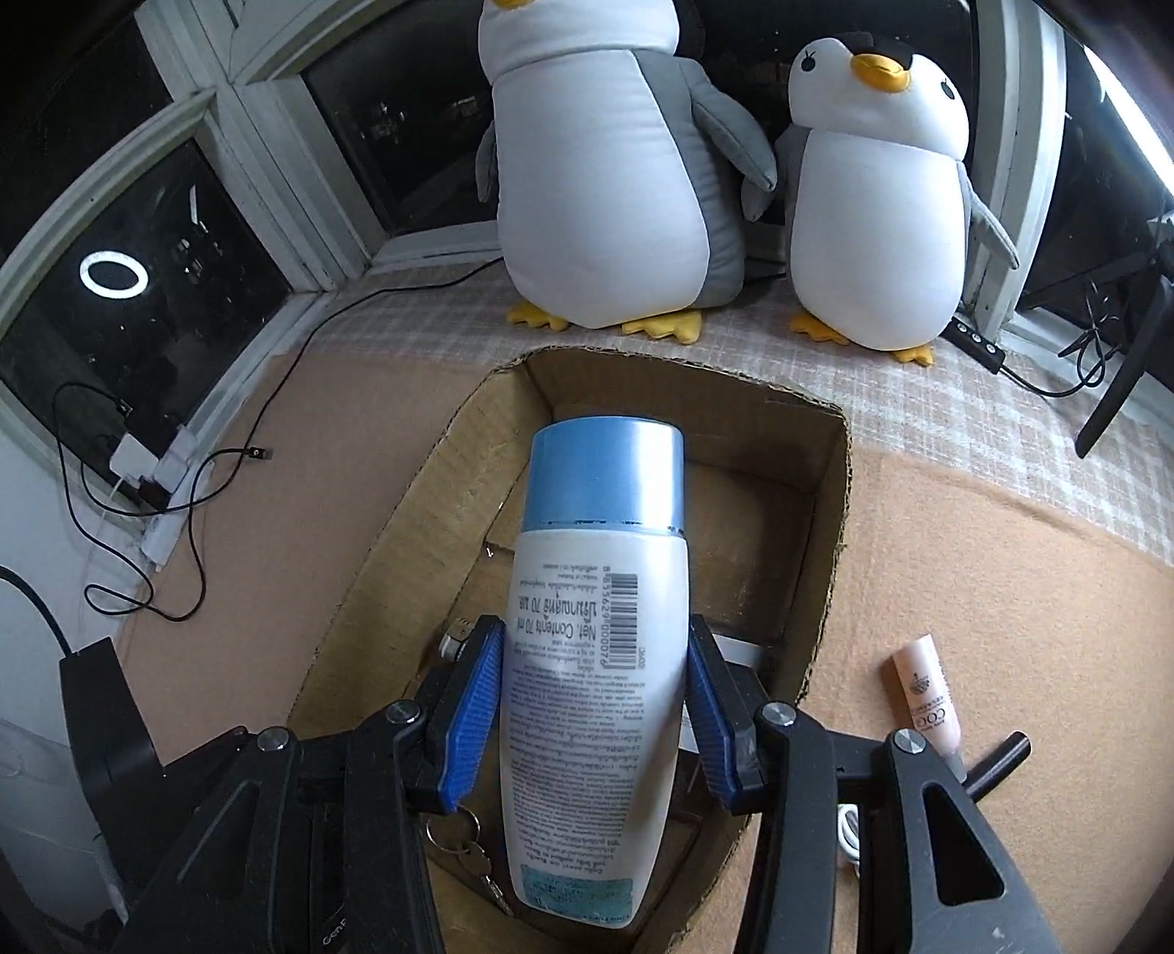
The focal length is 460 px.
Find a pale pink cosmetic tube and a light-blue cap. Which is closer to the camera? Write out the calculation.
Pale pink cosmetic tube: pixel (927, 698), depth ≈ 13.7 cm
Light-blue cap: pixel (605, 477), depth ≈ 10.5 cm
Compare the depths: 10.5 < 13.7
Closer to the camera: light-blue cap
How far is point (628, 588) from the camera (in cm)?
9.9
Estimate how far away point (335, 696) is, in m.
0.17
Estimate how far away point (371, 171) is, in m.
0.40
